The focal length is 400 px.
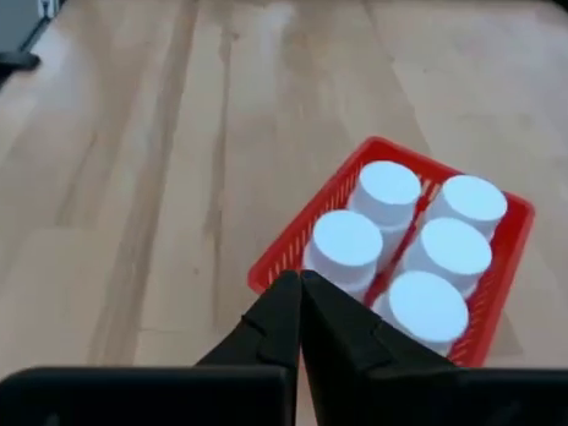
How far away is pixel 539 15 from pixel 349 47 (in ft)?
1.059

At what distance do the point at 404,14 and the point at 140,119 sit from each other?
42.1cm

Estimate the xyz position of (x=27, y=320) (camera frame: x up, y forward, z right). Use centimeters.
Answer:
(-6.6, 23.2, -15.9)

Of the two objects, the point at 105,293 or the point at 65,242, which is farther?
the point at 65,242

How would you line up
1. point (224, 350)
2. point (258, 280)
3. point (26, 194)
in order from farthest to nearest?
point (26, 194), point (258, 280), point (224, 350)

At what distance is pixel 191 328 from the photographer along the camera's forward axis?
0.783 ft

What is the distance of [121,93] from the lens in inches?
15.68

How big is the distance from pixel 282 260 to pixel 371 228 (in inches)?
2.02

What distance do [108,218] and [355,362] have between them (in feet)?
0.889

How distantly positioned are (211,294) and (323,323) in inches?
7.48

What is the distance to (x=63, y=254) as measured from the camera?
0.265 m

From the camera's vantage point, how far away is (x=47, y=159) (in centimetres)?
32.6

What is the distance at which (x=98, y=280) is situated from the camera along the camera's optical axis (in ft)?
0.833

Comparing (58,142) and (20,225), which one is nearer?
(20,225)

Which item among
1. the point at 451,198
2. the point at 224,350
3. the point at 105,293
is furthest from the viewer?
the point at 105,293

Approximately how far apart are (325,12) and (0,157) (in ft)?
1.475

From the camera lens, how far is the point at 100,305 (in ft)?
0.797

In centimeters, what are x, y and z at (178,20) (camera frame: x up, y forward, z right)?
(25.6, 51.8, -14.1)

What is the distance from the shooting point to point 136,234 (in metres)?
0.282

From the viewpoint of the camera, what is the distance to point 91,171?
0.320 meters

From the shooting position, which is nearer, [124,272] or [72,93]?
[124,272]

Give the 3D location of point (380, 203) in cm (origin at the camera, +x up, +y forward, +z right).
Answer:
(0.5, 22.3, 5.3)

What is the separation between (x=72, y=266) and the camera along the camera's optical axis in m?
0.260
